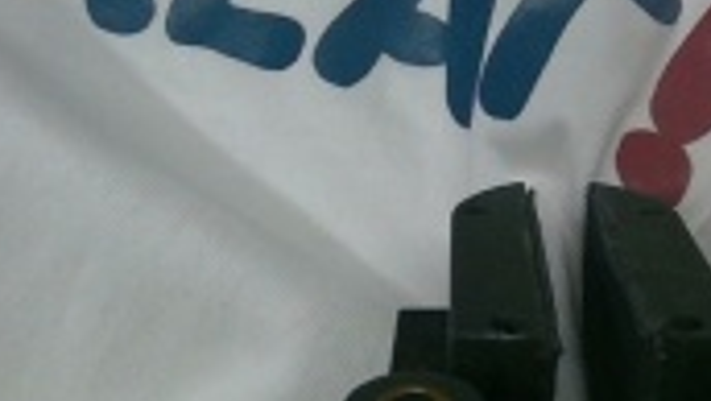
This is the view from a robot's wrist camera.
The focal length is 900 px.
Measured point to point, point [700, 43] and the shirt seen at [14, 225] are 8.0 centimeters apart.
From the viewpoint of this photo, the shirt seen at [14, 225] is 10.4 centimeters away.
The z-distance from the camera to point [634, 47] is 9.9 centimeters.
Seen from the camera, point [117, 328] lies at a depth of 9.9 centimeters.
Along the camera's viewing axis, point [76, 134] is 10.9 centimeters out.
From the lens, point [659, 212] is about 8.8 centimeters away.
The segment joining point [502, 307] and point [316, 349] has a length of 2.6 centimeters.
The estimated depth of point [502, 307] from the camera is 7.6 centimeters.
